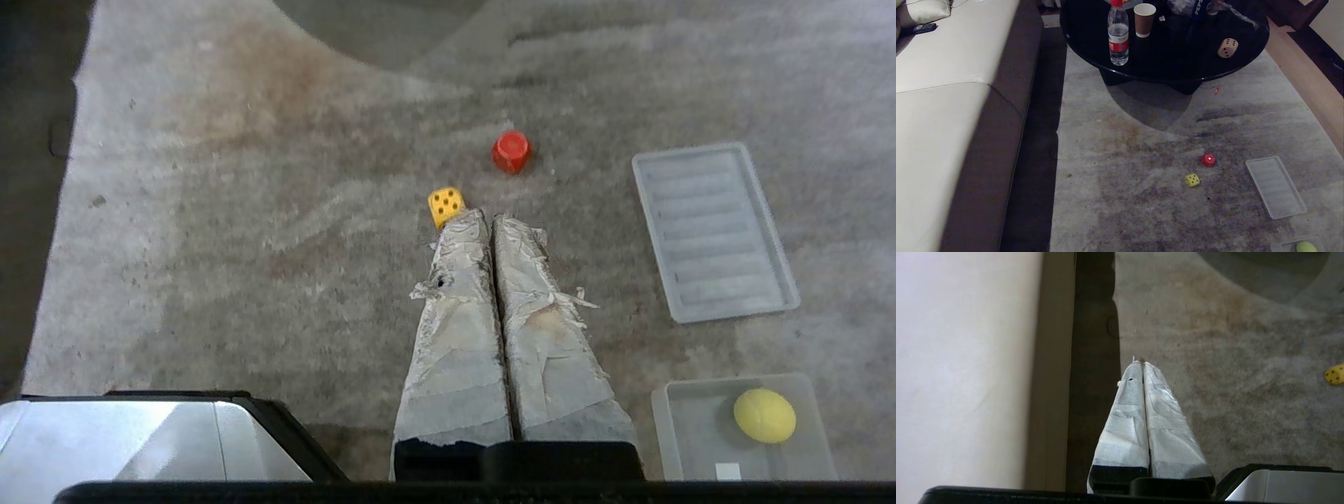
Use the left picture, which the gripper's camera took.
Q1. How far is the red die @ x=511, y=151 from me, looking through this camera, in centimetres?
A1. 68.9 centimetres.

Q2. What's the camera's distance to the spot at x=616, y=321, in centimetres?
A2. 65.3 centimetres.

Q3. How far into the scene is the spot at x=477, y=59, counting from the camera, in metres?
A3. 0.801 metres.

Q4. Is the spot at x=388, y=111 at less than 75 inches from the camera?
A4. Yes.

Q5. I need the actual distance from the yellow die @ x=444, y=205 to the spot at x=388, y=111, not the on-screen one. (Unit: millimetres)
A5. 232 millimetres.

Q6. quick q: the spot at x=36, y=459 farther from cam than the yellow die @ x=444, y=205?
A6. No.

